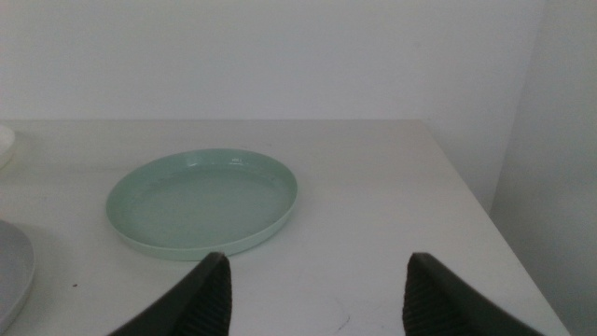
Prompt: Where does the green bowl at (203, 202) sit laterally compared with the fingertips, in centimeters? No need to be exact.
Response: 11 cm left, more or less.

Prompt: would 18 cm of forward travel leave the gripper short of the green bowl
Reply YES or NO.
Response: YES

